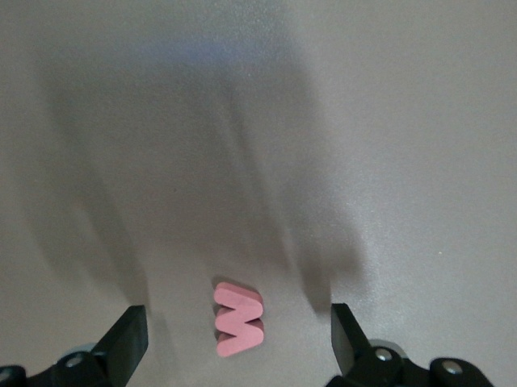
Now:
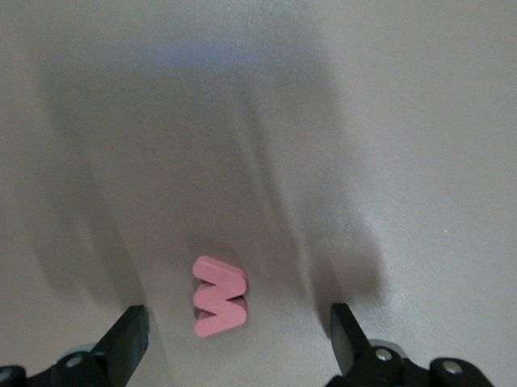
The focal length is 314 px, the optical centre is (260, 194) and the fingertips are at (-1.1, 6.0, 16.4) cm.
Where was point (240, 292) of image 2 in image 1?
[257, 315]
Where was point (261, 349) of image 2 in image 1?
[277, 365]
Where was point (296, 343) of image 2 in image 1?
[308, 357]
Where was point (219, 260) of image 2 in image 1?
[237, 286]
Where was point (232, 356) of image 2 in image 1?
[250, 373]
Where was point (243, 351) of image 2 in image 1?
[260, 368]
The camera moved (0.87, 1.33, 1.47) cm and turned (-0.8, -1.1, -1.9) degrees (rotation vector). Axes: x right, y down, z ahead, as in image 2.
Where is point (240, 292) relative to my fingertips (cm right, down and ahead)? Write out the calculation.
Same point in image 1: (257, 315)
Lens distortion: small
With the camera's turn undone = (257, 315) rotated by (0.8, 1.1, 1.9) degrees = (259, 310)
Parallax in x = 259 - 240 = 19 px
Pixels from centre = 259 - 260 = -1 px
Depth = (focal length * move right - pixels from centre * move ahead) / parallax = (314 * 0.87 - (-1) * 1.47) / 19 = (273.18 - (-1.47)) / 19 = 274.65 / 19 = 14.5 cm
Right of the camera = (x - centre x) * depth / focal length = (240 - 260) * 14.5 / 314 = -0.9 cm
Down from the camera = (y - centre y) * depth / focal length = (292 - 194) * 14.5 / 314 = 4.5 cm
From the fingertips = (right, down, depth) - fingertips = (-0.9, 4.5, 14.5) - (-1.1, 6.0, 16.4) = (0.2, -1.5, -1.9) cm
Is that point where the fingertips would close? maybe
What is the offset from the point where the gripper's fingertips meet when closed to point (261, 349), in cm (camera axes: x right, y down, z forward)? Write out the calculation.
Same point in image 1: (277, 365)
Lens distortion: small
With the camera's turn undone = (277, 365) rotated by (0.8, 1.1, 1.9) degrees = (277, 360)
Parallax in x = 277 - 261 = 16 px
Pixels from centre = 277 - 260 = 17 px
Depth = (focal length * move right - pixels from centre * move ahead) / parallax = (314 * 0.87 - 17 * 1.47) / 16 = (273.18 - 24.99) / 16 = 248.19 / 16 = 15.5 cm
Right of the camera = (x - centre x) * depth / focal length = (261 - 260) * 15.5 / 314 = 0.0 cm
Down from the camera = (y - centre y) * depth / focal length = (349 - 194) * 15.5 / 314 = 7.7 cm
From the fingertips = (right, down, depth) - fingertips = (0.0, 7.7, 15.5) - (-1.1, 6.0, 16.4) = (1.1, 1.7, -0.9) cm
Is that point where the fingertips would close? maybe
